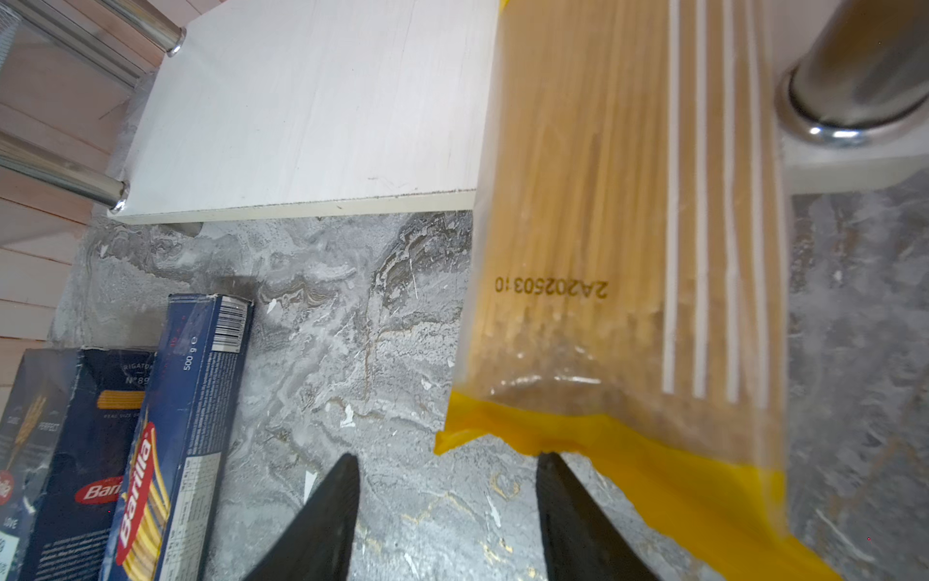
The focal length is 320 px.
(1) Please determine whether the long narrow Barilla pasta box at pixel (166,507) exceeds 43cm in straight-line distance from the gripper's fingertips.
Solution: No
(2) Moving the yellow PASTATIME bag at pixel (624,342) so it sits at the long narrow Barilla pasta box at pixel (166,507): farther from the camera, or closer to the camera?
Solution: farther
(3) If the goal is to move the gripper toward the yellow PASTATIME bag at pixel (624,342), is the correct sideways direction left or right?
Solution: right
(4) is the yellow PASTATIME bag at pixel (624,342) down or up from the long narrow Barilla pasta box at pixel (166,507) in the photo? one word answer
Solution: up
